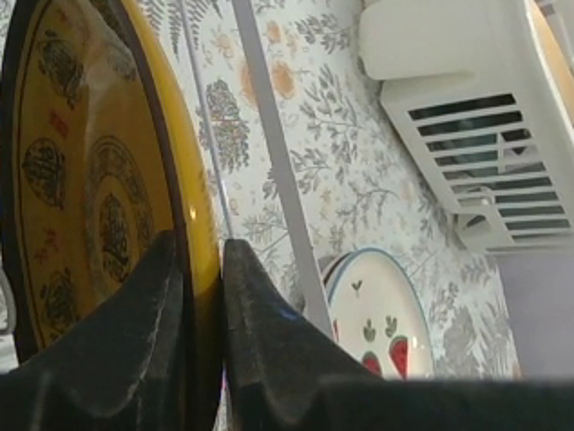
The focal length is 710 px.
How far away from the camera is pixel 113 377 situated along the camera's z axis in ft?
0.247

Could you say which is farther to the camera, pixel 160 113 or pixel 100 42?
pixel 100 42

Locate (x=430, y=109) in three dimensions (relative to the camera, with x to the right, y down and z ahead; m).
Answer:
(0.131, -0.098, 0.667)

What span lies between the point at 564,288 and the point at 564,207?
0.295 meters

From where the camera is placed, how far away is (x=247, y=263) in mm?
123

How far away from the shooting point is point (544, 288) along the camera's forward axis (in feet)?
3.229

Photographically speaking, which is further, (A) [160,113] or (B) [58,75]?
(B) [58,75]

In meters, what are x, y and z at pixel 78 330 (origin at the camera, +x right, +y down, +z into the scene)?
(-0.027, 0.015, 0.091)

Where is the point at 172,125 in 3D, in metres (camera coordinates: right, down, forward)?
(-0.020, -0.016, 0.121)

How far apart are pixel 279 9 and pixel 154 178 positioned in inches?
17.63

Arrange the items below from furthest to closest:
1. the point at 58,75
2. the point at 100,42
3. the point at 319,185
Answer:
the point at 319,185
the point at 58,75
the point at 100,42

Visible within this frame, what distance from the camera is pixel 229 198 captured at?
0.461 metres

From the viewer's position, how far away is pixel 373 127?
68.2cm

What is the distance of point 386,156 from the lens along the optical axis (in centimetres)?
69.8

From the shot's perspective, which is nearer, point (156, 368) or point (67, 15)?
point (156, 368)

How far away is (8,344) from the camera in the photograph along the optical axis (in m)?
0.303

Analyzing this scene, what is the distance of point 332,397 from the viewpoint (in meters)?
0.040

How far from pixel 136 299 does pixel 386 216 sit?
58.4cm

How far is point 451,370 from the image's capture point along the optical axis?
762mm

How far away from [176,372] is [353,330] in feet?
1.507

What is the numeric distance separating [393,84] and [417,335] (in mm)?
232

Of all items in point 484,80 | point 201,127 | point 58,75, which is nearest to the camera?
point 58,75
